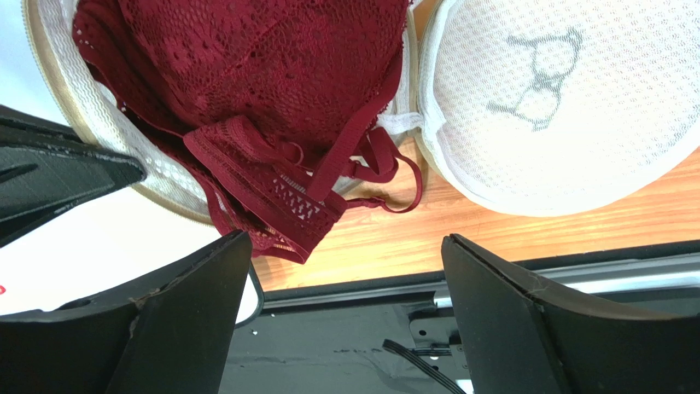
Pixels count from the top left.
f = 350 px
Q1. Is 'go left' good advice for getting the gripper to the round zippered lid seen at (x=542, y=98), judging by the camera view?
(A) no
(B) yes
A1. A

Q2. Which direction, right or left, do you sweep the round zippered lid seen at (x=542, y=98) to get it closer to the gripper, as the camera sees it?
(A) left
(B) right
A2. A

